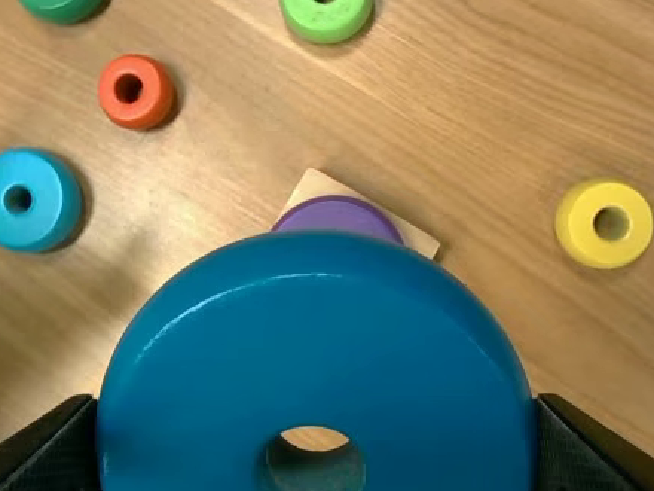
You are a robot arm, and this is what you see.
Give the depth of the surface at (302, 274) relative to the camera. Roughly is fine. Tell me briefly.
Looks like 0.08 metres.
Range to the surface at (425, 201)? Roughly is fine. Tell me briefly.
It's about 0.33 metres away.
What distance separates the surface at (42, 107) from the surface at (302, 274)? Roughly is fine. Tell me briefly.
That's roughly 0.33 metres.
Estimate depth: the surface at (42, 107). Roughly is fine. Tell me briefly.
It's roughly 0.35 metres from the lens.
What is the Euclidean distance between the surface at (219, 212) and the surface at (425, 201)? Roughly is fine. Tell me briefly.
Roughly 0.12 metres.
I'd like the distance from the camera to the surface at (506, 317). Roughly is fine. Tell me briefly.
About 0.33 metres.
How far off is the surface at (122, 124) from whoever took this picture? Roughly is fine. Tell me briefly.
Roughly 0.33 metres.
